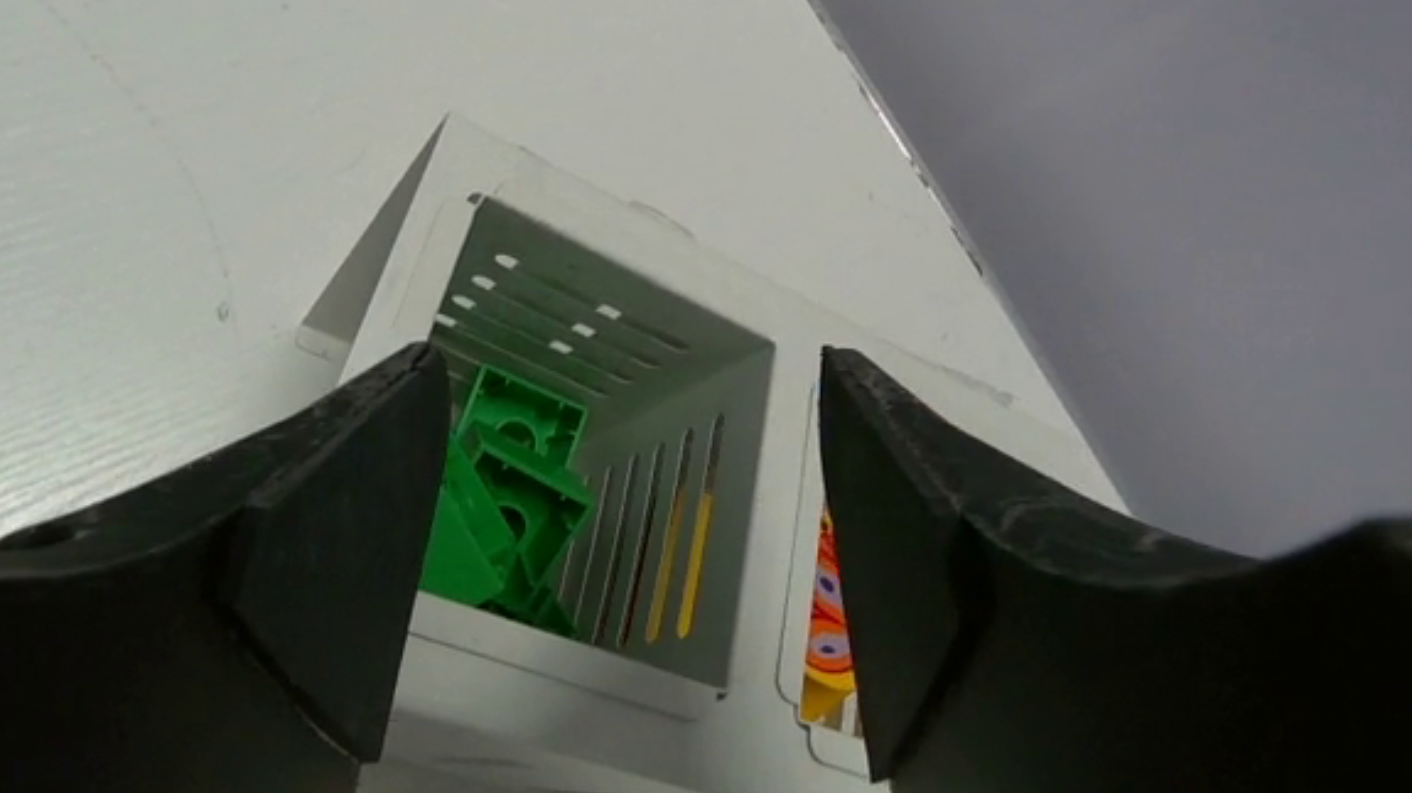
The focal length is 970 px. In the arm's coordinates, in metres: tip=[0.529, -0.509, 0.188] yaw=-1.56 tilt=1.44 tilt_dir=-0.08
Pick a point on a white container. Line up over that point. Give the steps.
White container: at (659, 723)
Going straight down, the gripper lands at: (332, 567)
Error right in the picture: about 0.029 m
Error up in the picture: about -0.046 m
Picture right, in the arm's axes = (cos(yaw), sin(yaw)) = (cos(-1.56), sin(-1.56)) = (0.011, -1.000)
Picture up, in the arm's axes = (-sin(yaw), cos(yaw)) = (1.000, 0.011)
Move = error right * picture right + error up * picture up = 0.029 * (0.011, -1.000) + (-0.046) * (1.000, 0.011) = (-0.046, -0.030) m
Goal = tip + move = (0.529, -0.509) + (-0.046, -0.030) = (0.483, -0.539) m
Length of the move = sqrt((-0.046)^2 + (-0.030)^2) = 0.055 m
Lined up before the move (within 0.02 m)? 0.055 >= 0.02, so no
